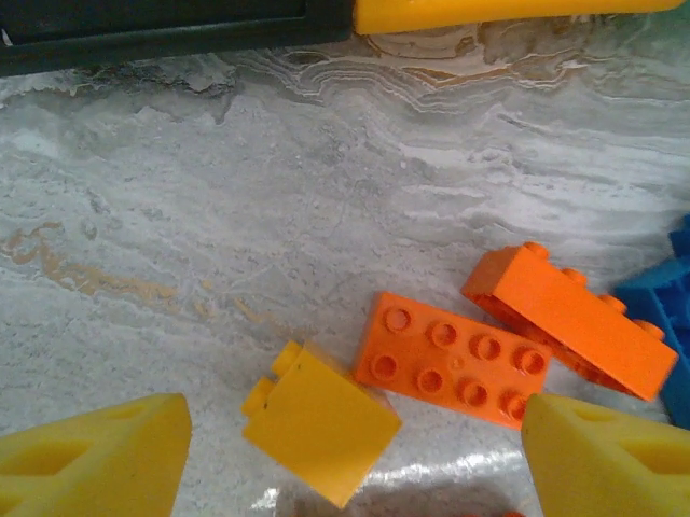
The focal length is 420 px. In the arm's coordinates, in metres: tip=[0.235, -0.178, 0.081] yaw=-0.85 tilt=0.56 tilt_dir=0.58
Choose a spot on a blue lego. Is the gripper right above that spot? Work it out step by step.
Blue lego: at (654, 295)
Spot straight below the gripper: (345, 387)
Error right in the picture ≈ 0.109 m
Error up in the picture ≈ 0.028 m
Picture right, in the arm's axes = (cos(yaw), sin(yaw)) = (cos(-0.85), sin(-0.85)) = (0.660, -0.751)
Picture up, in the arm's axes = (-sin(yaw), cos(yaw)) = (0.751, 0.660)
Move = error right * picture right + error up * picture up = 0.109 * (0.660, -0.751) + 0.028 * (0.751, 0.660) = (0.093, -0.063) m
Target = tip + move = (0.235, -0.178) + (0.093, -0.063) = (0.328, -0.241) m
Distance to move = sqrt(0.093^2 + (-0.063)^2) = 0.112 m
Lined up (within 0.02 m)? 0.112 >= 0.02, so no
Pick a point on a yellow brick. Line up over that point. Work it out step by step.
Yellow brick: at (327, 428)
Spot straight below the gripper: (345, 387)
Error right in the picture ≈ -0.006 m
Error up in the picture ≈ -0.012 m
Picture right, in the arm's axes = (cos(yaw), sin(yaw)) = (cos(-0.85), sin(-0.85)) = (0.660, -0.751)
Picture up, in the arm's axes = (-sin(yaw), cos(yaw)) = (0.751, 0.660)
Move = error right * picture right + error up * picture up = -0.006 * (0.660, -0.751) + (-0.012) * (0.751, 0.660) = (-0.013, -0.003) m
Target = tip + move = (0.235, -0.178) + (-0.013, -0.003) = (0.222, -0.181) m
Distance to move = sqrt((-0.013)^2 + (-0.003)^2) = 0.013 m
Already lined up (within 0.02 m)? 0.013 < 0.02, so yes
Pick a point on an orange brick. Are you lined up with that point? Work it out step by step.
Orange brick: at (435, 355)
Spot straight below the gripper: (345, 387)
Error right in the picture ≈ 0.031 m
Error up in the picture ≈ 0.008 m
Picture right, in the arm's axes = (cos(yaw), sin(yaw)) = (cos(-0.85), sin(-0.85)) = (0.660, -0.751)
Picture up, in the arm's axes = (-sin(yaw), cos(yaw)) = (0.751, 0.660)
Move = error right * picture right + error up * picture up = 0.031 * (0.660, -0.751) + 0.008 * (0.751, 0.660) = (0.026, -0.018) m
Target = tip + move = (0.235, -0.178) + (0.026, -0.018) = (0.261, -0.196) m
Distance to move = sqrt(0.026^2 + (-0.018)^2) = 0.032 m
Lined up (within 0.02 m)? 0.032 >= 0.02, so no
